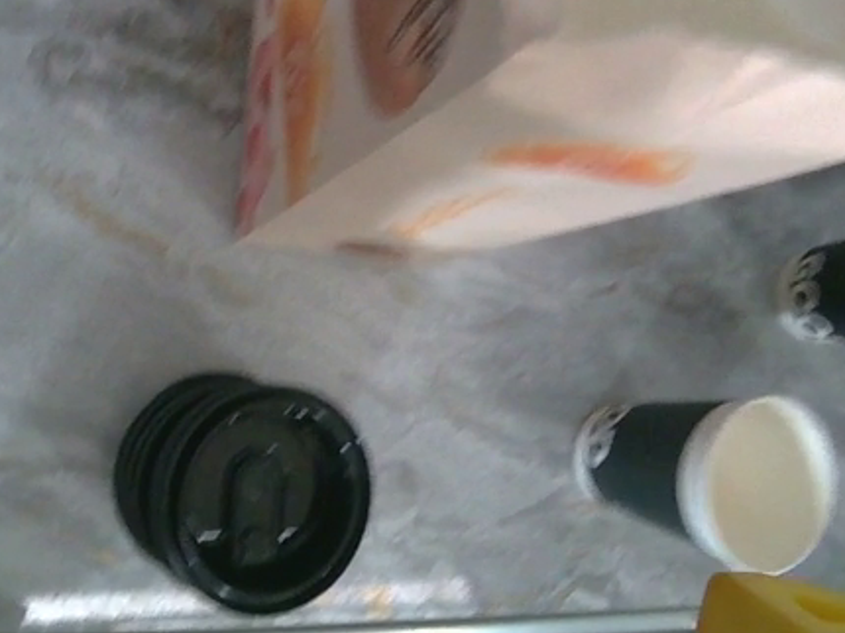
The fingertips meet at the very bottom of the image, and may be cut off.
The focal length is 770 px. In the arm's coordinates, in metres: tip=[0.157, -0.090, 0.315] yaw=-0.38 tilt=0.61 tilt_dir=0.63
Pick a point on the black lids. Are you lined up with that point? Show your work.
Black lids: pixel (240, 490)
Where the gripper would land if lowered straight down: (134, 448)
Offset right in the image ≈ 0.040 m
Offset up in the image ≈ -0.016 m
Image right, in the arm's axes = (cos(yaw), sin(yaw)) = (cos(-0.38), sin(-0.38)) = (0.929, -0.371)
Image up, in the arm's axes = (-sin(yaw), cos(yaw)) = (0.371, 0.929)
Move = offset right · image right + offset up · image up = 0.040 · (0.929, -0.371) + (-0.016) · (0.371, 0.929) = (0.031, -0.030) m
New position = tip + move = (0.157, -0.090) + (0.031, -0.030) = (0.188, -0.120) m
Distance to move = √(0.031² + (-0.030)²) = 0.043 m
Lined up (within 0.02 m)? 0.043 ≥ 0.02, so no
